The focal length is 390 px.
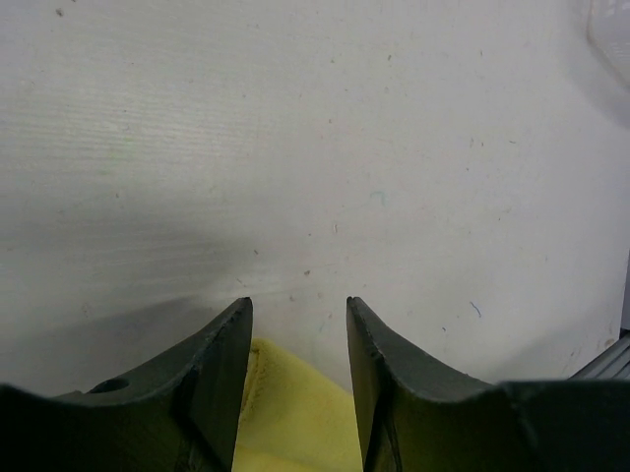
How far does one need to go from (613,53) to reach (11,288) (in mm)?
550

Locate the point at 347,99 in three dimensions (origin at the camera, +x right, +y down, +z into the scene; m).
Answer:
(0.014, -0.075, 0.206)

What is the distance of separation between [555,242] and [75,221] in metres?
0.426

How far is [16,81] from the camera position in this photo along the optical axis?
12.2cm

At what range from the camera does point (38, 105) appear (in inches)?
4.95

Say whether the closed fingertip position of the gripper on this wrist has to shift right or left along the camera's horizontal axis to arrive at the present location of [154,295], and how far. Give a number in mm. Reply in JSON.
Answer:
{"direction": "left", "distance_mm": 60}

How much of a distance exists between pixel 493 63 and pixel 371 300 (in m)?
0.206

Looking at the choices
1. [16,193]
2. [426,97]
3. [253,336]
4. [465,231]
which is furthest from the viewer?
[465,231]

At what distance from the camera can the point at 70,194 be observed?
0.439ft

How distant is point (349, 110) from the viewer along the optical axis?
0.208 metres

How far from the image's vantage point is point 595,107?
42.6 centimetres

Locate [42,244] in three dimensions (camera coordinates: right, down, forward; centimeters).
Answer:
(-9.6, 0.2, 13.0)

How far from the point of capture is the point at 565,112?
379 mm

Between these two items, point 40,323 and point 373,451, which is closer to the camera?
point 373,451

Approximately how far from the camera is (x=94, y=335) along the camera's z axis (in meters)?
0.143

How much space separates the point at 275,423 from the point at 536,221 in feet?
1.057

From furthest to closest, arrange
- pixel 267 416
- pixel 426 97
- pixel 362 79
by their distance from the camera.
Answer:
pixel 426 97, pixel 362 79, pixel 267 416

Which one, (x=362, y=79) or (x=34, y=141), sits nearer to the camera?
(x=34, y=141)

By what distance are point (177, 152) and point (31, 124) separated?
4.8 cm

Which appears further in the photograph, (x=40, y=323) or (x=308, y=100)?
(x=308, y=100)

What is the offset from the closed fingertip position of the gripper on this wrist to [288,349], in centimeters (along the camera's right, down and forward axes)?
(-0.9, 3.3, 5.2)

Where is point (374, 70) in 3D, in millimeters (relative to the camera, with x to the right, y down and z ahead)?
(30, -95, 215)

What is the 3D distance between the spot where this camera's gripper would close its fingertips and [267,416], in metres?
0.051

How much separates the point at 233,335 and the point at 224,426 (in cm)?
2.4

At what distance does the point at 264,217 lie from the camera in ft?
0.599

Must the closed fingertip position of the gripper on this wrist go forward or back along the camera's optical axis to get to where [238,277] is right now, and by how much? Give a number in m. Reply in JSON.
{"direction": "forward", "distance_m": 0.030}

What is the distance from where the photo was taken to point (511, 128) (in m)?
0.317
